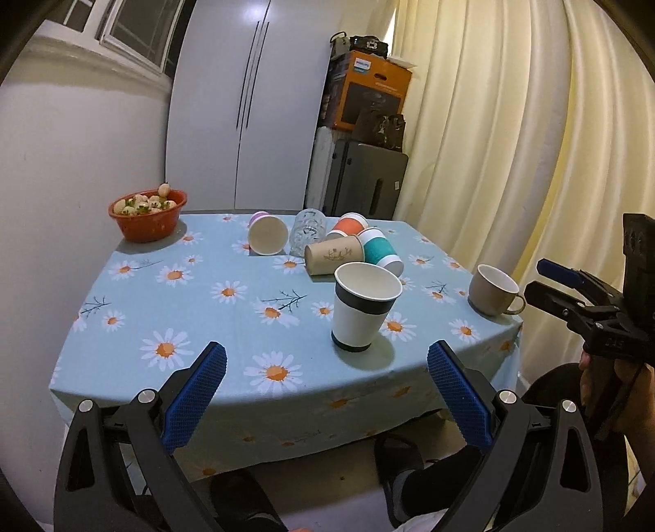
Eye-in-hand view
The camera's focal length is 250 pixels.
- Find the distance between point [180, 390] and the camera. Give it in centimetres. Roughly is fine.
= 7
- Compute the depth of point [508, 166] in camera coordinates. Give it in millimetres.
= 791
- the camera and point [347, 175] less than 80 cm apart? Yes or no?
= No.
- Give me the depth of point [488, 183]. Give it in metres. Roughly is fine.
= 0.91
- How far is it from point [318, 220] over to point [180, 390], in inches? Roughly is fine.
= 17
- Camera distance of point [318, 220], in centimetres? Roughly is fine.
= 48
